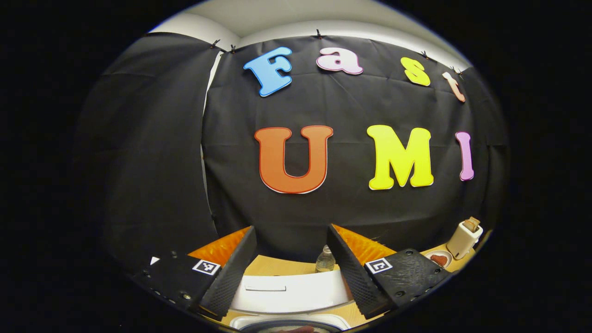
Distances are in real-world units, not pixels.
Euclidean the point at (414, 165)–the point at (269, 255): 772 mm.
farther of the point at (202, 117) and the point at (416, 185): The point at (202, 117).
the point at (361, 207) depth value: 504 mm.
